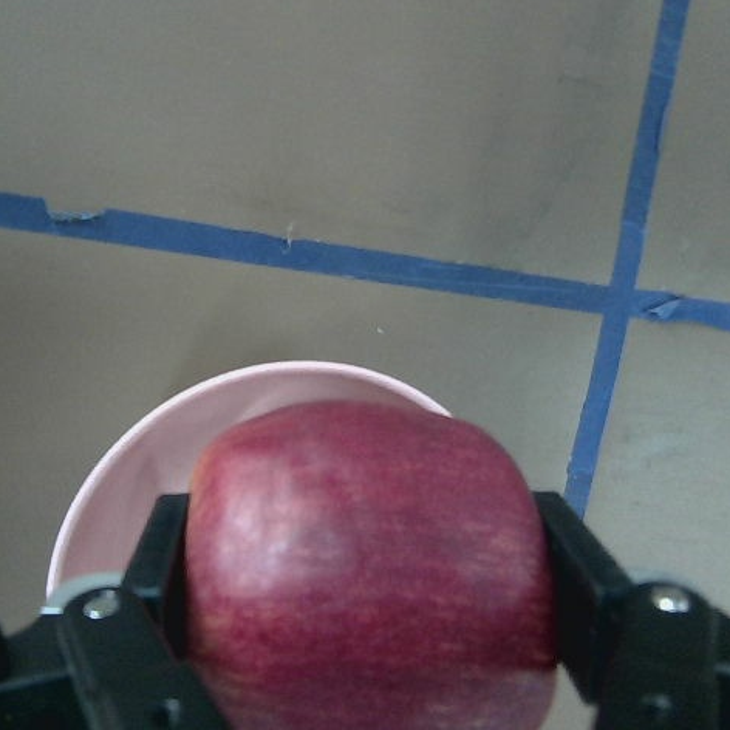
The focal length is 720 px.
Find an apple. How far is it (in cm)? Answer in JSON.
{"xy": [370, 590], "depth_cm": 11.8}
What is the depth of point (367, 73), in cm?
21.9
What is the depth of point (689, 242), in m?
0.25
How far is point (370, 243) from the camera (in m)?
0.23
